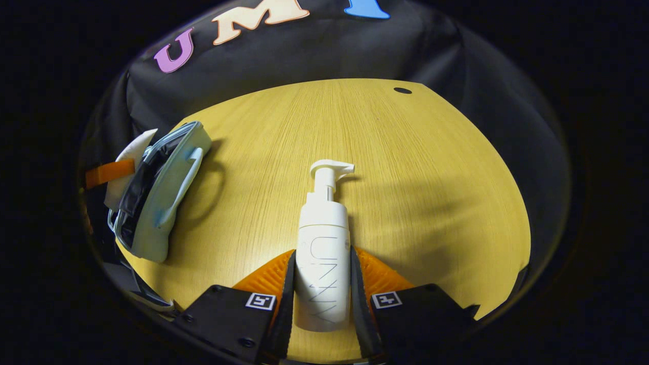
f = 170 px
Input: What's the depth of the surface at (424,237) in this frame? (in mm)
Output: Around 154 mm.
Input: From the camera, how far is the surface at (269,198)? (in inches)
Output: 8.3 in or so.
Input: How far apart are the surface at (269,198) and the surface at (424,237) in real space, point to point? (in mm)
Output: I'd say 204 mm.
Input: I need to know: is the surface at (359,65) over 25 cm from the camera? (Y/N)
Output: Y
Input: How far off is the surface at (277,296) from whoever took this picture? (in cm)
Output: That's 6.9 cm.
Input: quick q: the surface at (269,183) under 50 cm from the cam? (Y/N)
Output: Y
